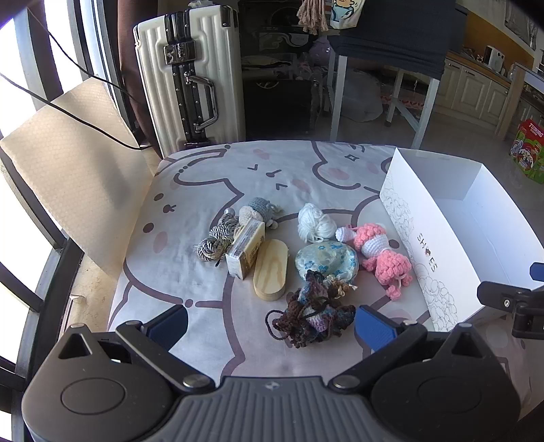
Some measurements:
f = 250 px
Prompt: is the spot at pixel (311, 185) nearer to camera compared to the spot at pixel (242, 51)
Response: yes

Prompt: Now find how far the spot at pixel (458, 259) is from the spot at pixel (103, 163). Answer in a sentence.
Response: The direct distance between the spot at pixel (103, 163) and the spot at pixel (458, 259) works out to 23.1 inches.

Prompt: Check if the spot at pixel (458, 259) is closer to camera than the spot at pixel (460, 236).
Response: yes

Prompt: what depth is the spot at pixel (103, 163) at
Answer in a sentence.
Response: The picture puts the spot at pixel (103, 163) at a depth of 15.0 inches.

